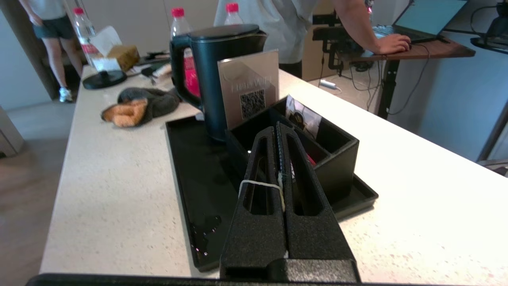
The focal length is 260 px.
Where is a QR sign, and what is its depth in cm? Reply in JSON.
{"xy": [253, 103], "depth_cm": 43.8}
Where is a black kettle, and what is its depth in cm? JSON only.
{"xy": [221, 43], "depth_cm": 39.2}
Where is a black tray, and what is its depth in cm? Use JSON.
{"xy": [208, 179], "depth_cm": 40.8}
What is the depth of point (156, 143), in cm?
51.3
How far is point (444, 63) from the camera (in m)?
1.28
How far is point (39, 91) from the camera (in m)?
3.01
